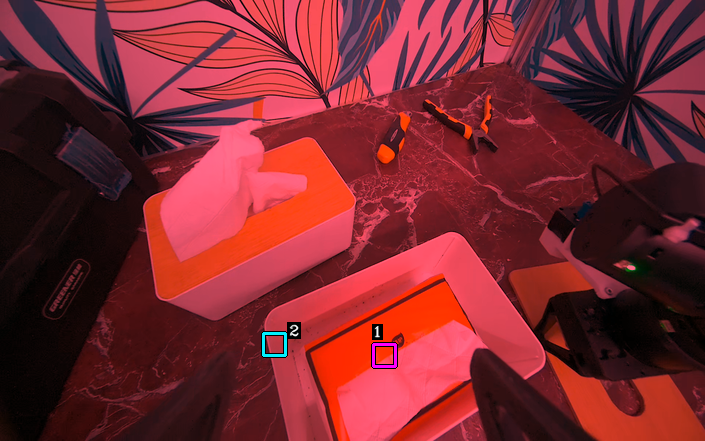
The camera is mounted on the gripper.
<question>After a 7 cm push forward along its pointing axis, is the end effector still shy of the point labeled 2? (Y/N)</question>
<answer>Y</answer>
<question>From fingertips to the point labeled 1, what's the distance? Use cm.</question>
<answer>13.5 cm</answer>
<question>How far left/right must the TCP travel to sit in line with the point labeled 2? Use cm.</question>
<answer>6.9 cm to the left</answer>
